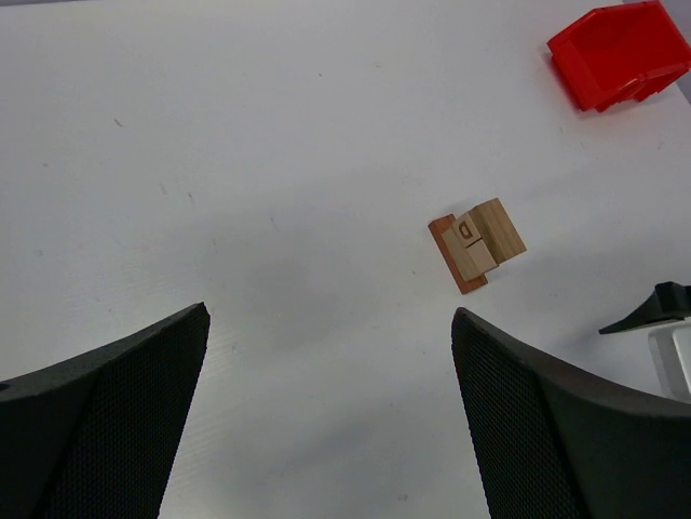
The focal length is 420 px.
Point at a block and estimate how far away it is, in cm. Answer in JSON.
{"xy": [504, 243], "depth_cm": 40.3}
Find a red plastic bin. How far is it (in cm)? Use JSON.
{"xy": [622, 53], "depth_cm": 67.6}
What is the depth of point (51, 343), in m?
0.361
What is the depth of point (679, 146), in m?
0.652
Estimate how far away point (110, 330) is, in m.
0.377
